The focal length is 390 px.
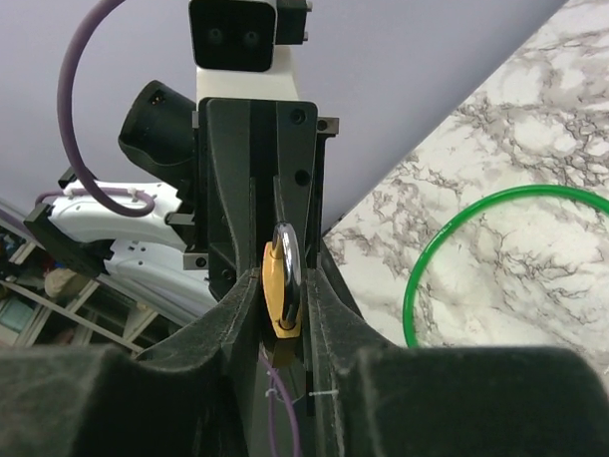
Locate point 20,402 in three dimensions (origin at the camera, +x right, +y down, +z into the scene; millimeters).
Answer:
(-23, 14, 31)

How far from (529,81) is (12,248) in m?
2.60

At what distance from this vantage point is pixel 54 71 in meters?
0.60

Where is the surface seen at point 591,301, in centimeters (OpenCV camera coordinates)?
(27.1, 6.9, 36.5)

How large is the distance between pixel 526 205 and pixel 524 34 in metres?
0.44

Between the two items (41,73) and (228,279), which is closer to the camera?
(228,279)

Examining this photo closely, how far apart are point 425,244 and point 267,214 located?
0.42 meters

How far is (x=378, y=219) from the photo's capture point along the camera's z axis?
0.68 metres

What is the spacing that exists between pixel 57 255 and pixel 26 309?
2.23 m

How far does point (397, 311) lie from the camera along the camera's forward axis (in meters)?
0.53

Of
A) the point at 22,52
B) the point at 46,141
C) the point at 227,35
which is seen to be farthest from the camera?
the point at 46,141

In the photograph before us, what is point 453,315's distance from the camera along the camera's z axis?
46.3cm

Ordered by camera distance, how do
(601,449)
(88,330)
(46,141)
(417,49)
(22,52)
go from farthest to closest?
(88,330) → (417,49) → (46,141) → (22,52) → (601,449)

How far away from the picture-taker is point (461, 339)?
436 millimetres

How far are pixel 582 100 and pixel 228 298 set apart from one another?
1.941ft

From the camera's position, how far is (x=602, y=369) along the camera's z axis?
0.33 m

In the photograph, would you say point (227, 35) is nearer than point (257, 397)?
No

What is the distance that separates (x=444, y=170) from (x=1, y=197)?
754 millimetres

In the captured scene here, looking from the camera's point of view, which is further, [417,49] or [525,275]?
[417,49]

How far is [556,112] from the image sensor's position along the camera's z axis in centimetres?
53.2

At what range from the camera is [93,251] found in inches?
18.50

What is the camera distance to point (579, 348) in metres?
0.35

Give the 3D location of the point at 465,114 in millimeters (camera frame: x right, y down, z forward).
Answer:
(282, -199, 679)
